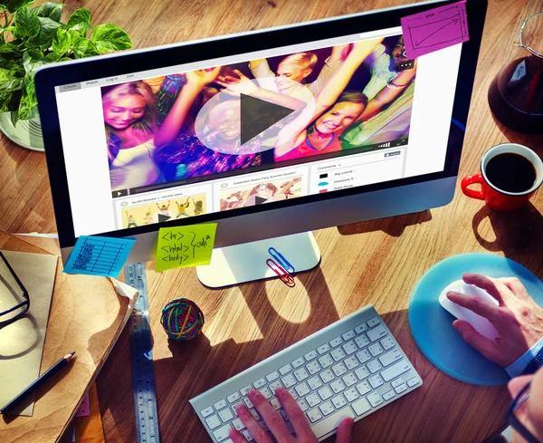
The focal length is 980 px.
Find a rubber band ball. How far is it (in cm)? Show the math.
Location: (182, 319)
Edge pixels: (164, 307), (201, 332)
Size in pixels = sqrt((201 - 164)^2 + (332 - 307)^2) = 45 px
Real size: about 5.7 cm
Distance from the camera = focal length * real size / size in pixels = 980 * 5.7 / 45 = 124.1 cm
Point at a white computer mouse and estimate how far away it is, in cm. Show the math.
Location: (466, 312)
Edge pixels: (448, 285), (497, 335)
Size in pixels = sqrt((497 - 448)^2 + (335 - 285)^2) = 70 px
Real size: about 9.3 cm
Distance from the camera = focal length * real size / size in pixels = 980 * 9.3 / 70 = 130.2 cm
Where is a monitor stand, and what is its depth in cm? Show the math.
Location: (256, 260)
Edge pixels: (196, 274), (318, 246)
Size in pixels = sqrt((318 - 196)^2 + (274 - 246)^2) = 125 px
Real size: about 17.1 cm
Distance from the camera = focal length * real size / size in pixels = 980 * 17.1 / 125 = 134.1 cm
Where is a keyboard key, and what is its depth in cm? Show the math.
Location: (331, 422)
Edge pixels: (314, 432), (351, 410)
Size in pixels = sqrt((351 - 314)^2 + (432 - 410)^2) = 43 px
Real size: about 5.5 cm
Distance from the camera = focal length * real size / size in pixels = 980 * 5.5 / 43 = 125.3 cm
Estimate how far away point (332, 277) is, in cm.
134.5
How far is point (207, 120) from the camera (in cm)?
111.0
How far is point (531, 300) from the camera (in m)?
1.311
